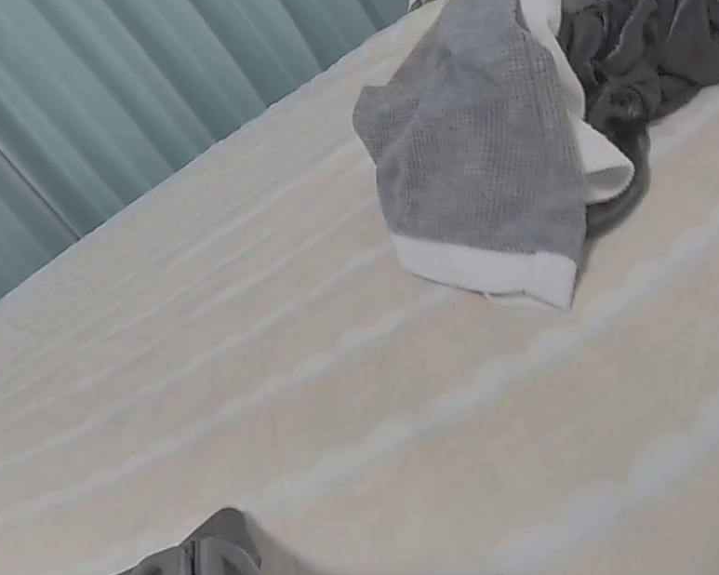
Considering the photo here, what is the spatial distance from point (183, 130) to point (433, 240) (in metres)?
1.329

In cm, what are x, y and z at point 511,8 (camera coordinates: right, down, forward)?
(8.7, -14.2, 24.4)

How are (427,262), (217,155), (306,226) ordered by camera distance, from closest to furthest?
(427,262) → (306,226) → (217,155)

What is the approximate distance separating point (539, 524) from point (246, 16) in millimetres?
1495

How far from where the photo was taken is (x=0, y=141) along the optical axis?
1258mm

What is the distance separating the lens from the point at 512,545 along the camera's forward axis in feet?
0.544

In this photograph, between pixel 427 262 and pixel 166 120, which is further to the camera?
pixel 166 120

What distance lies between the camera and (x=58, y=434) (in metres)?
0.365

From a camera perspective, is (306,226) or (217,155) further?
(217,155)

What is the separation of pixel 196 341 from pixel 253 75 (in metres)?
1.236

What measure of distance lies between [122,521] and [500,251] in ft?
0.875

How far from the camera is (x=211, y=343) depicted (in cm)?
36.9

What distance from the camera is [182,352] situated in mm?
379

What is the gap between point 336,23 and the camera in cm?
139.5

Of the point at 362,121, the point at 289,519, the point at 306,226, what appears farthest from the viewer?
the point at 306,226

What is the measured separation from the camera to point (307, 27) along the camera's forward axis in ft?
4.515

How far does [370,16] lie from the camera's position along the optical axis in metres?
1.415

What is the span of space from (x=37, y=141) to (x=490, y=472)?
1.638 metres

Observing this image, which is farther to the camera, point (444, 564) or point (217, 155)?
point (217, 155)

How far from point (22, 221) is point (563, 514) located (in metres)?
1.774

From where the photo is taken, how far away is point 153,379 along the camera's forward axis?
1.203 feet

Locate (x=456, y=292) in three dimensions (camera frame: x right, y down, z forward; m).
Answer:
(0.056, 0.003, 0.288)

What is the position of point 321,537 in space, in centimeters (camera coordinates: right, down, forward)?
(-1.1, 10.7, 19.7)
